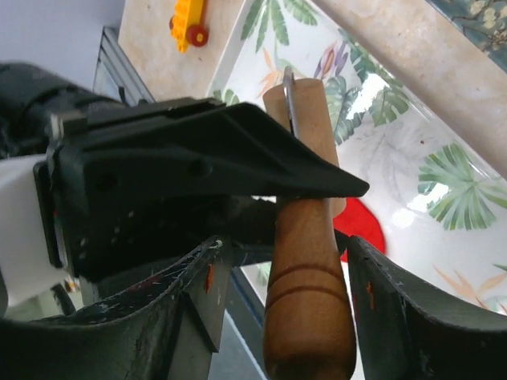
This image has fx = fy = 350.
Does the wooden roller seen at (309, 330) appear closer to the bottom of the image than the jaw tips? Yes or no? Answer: Yes
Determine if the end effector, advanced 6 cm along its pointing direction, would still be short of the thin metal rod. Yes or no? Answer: Yes
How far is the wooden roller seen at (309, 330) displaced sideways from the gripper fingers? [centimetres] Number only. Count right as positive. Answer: 0.8
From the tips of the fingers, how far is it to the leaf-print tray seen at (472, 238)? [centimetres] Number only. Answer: 19.2
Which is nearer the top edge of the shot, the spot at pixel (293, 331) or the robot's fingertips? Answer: The robot's fingertips
